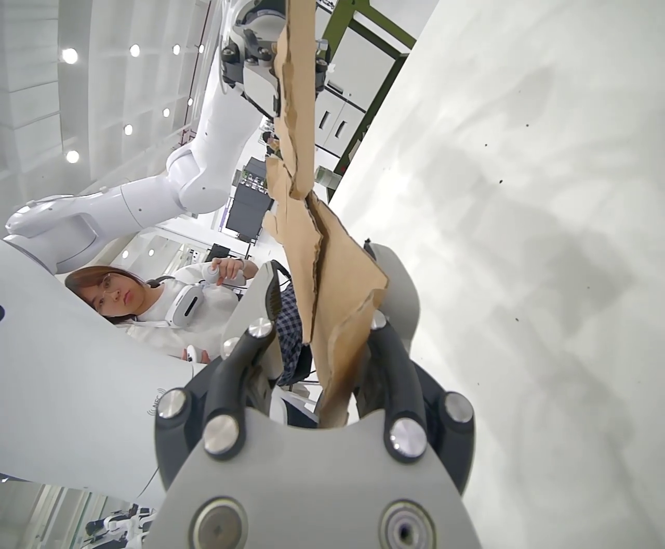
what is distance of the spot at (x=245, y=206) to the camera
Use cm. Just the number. 444.8
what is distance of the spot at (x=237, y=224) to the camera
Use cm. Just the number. 455.2
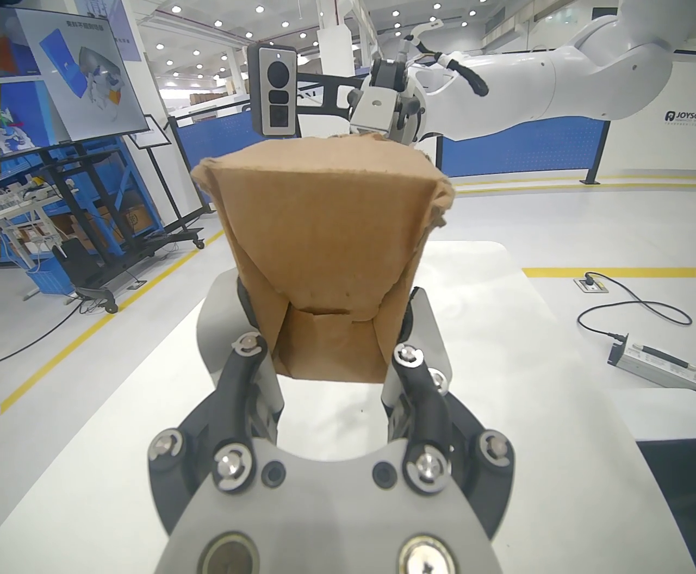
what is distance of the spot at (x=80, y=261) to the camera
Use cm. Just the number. 176.9
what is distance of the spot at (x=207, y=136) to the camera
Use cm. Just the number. 289.9
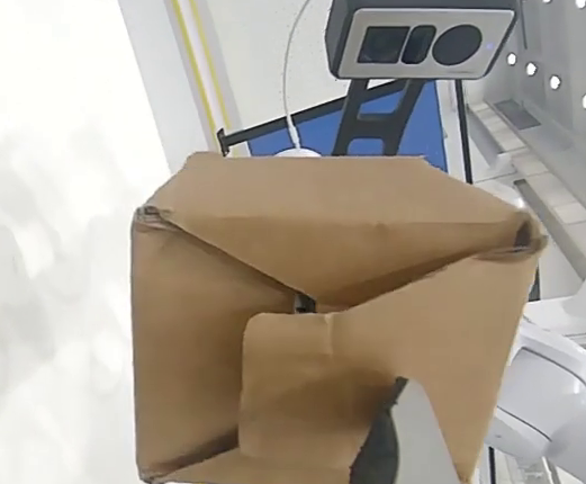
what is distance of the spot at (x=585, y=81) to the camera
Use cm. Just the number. 670.4
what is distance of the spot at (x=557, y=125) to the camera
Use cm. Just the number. 720.4
